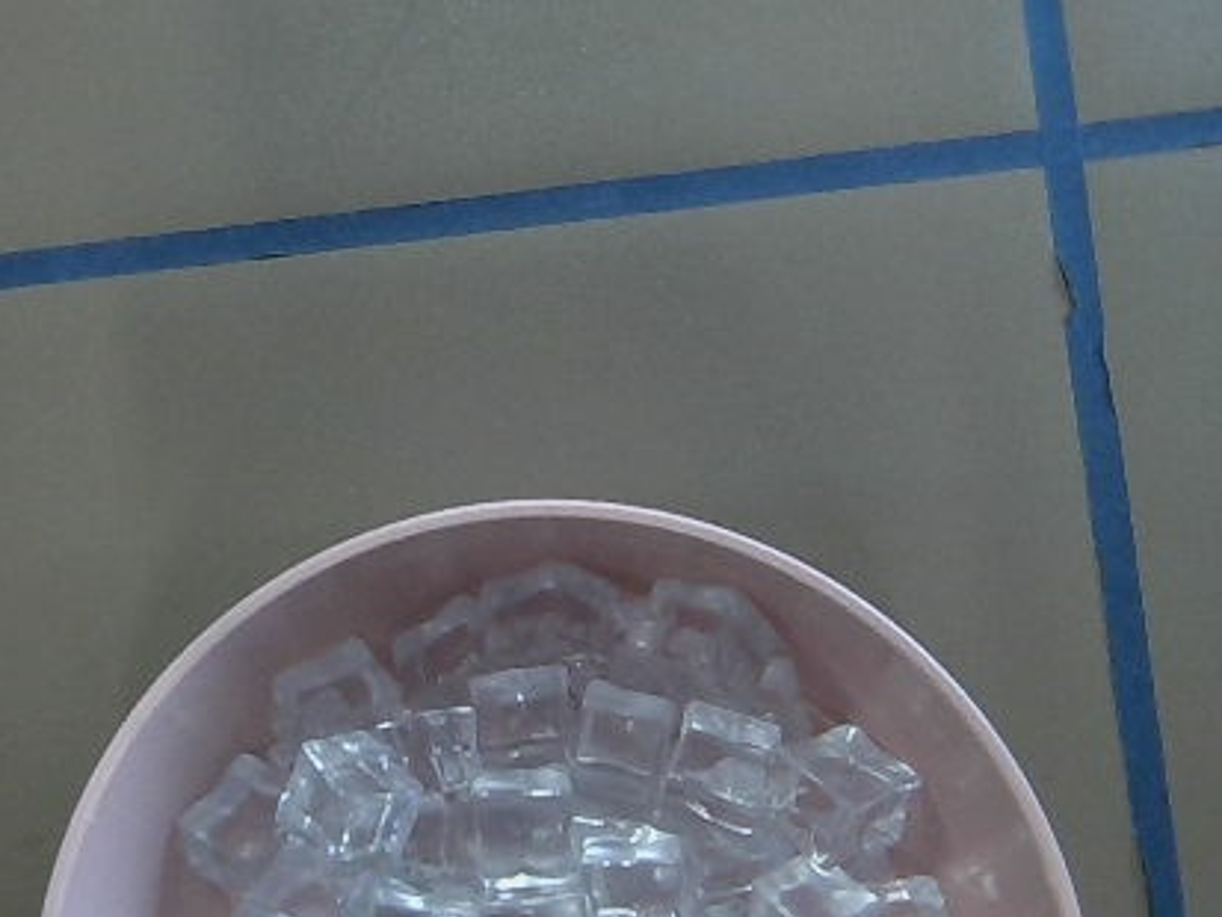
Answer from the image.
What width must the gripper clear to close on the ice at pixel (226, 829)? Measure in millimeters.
20 mm
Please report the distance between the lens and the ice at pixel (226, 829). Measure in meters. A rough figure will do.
0.32 m
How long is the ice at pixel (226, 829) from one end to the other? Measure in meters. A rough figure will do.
0.03 m
